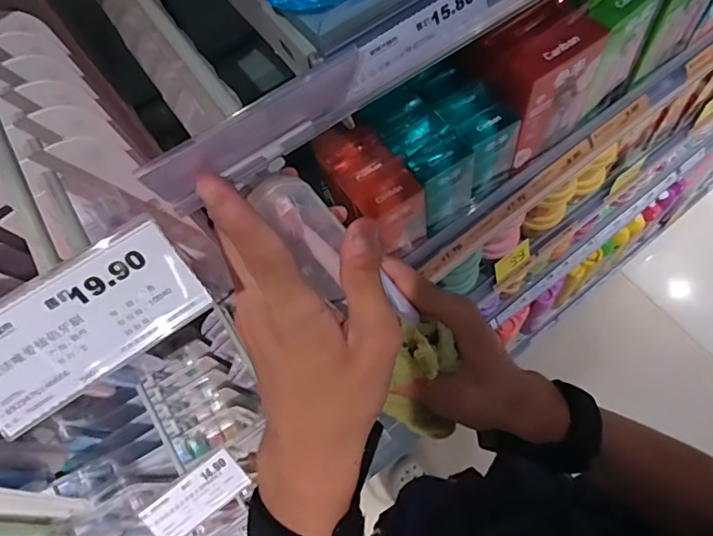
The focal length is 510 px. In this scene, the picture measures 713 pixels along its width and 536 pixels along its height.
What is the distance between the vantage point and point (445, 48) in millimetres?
255

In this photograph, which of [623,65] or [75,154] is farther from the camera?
[623,65]

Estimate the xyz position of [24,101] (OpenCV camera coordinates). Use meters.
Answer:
(-0.178, -0.091, 0.288)

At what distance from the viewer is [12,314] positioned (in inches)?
7.24

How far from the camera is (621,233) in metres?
1.20

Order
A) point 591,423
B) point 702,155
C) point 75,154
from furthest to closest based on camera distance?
point 702,155
point 591,423
point 75,154

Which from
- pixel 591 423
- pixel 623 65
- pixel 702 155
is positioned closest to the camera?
pixel 591 423

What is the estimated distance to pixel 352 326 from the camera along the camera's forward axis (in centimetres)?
24.8

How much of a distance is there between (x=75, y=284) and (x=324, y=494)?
0.16m

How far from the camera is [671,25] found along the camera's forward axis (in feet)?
1.52

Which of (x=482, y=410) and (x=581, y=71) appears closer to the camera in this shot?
(x=482, y=410)

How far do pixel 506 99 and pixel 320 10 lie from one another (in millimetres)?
249

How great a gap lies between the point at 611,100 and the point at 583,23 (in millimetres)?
147

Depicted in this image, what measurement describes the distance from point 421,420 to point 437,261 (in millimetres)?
210

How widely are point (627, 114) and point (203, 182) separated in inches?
20.82

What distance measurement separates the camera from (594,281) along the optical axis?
1362mm

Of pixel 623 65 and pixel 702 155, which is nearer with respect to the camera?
pixel 623 65

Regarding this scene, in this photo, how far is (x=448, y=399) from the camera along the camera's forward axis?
317mm

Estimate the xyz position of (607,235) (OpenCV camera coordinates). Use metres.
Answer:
(0.590, -0.078, 1.151)

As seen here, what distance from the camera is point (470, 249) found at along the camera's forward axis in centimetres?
52.3

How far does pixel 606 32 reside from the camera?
1.280ft

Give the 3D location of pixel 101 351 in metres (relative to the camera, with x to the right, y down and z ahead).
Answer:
(-0.091, 0.029, 0.196)
